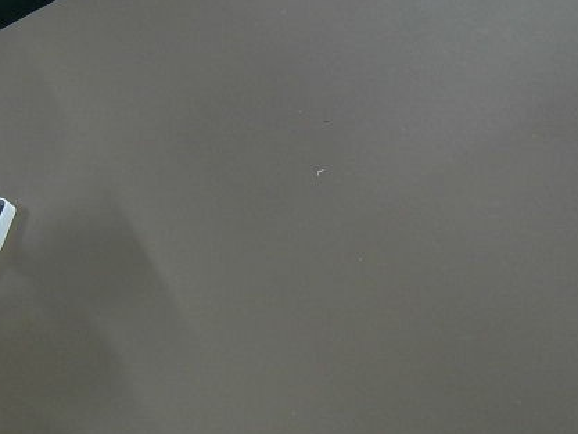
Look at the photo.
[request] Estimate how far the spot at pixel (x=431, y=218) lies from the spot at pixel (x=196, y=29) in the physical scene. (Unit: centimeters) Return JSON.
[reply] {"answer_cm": 25.7}
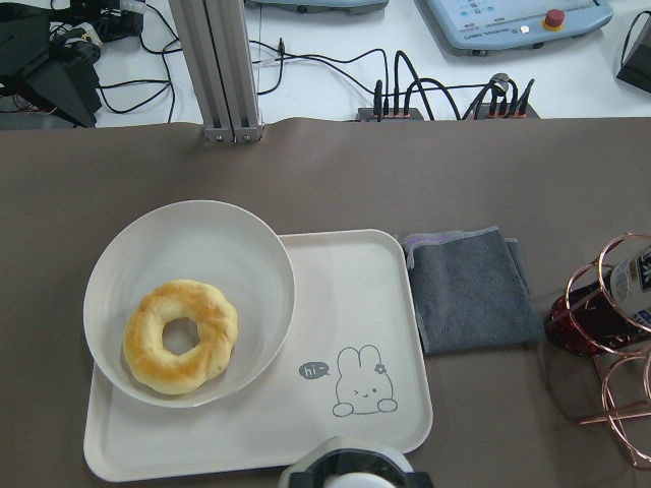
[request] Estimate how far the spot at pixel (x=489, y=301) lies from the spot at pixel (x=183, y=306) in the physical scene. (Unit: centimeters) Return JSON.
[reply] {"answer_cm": 29.9}
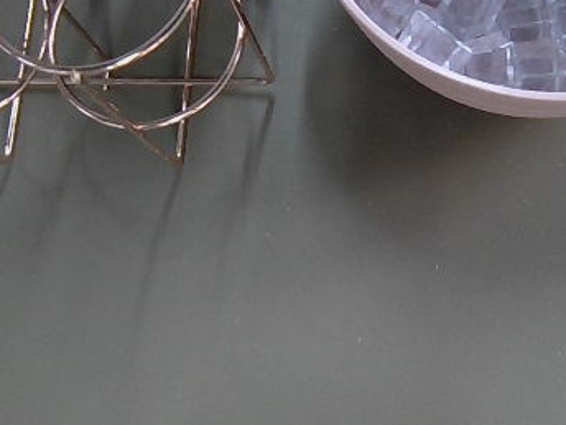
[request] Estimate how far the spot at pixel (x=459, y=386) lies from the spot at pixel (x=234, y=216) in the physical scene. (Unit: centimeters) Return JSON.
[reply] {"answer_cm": 13.5}
